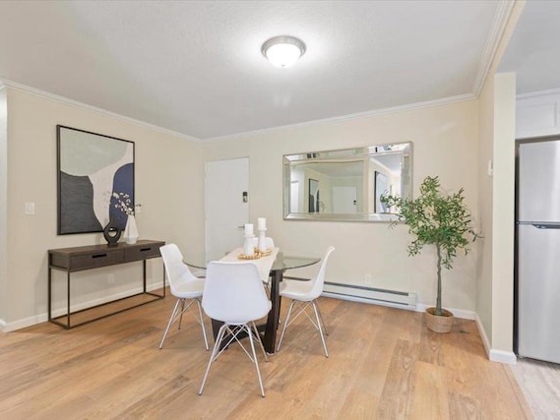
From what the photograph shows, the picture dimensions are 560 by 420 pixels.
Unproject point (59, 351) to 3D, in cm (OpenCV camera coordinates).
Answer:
(-183, 117, 238)

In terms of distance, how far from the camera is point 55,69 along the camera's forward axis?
2.45m

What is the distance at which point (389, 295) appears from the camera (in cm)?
342

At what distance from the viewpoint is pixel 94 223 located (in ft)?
11.1

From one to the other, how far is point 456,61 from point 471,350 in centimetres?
237

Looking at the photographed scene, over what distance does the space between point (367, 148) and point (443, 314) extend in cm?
199

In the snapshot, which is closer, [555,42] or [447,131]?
[555,42]

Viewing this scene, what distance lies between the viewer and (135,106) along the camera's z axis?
3348mm

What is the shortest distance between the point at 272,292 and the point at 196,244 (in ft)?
9.06

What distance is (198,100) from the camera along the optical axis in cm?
318

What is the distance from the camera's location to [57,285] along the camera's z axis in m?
3.09

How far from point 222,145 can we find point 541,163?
392 centimetres

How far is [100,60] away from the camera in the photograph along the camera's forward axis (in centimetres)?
231

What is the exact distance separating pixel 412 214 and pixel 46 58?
348 cm

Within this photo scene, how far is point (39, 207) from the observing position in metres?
2.95

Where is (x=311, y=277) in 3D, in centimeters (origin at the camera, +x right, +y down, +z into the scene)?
(44, 95, 408)

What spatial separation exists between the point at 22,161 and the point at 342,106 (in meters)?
3.40

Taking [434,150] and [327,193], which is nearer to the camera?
[434,150]

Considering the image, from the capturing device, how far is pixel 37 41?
2059mm

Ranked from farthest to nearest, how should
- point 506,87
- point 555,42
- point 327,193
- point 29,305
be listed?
point 327,193, point 29,305, point 506,87, point 555,42

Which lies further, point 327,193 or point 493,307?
point 327,193

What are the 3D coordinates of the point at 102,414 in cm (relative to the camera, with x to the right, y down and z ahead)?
(-102, 118, 166)

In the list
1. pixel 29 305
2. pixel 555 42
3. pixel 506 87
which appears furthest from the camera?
pixel 29 305
